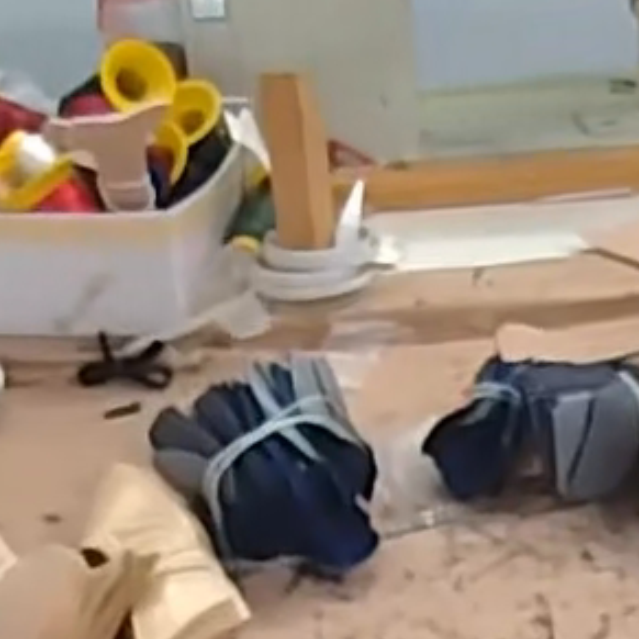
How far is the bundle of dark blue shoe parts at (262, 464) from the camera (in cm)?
72.0
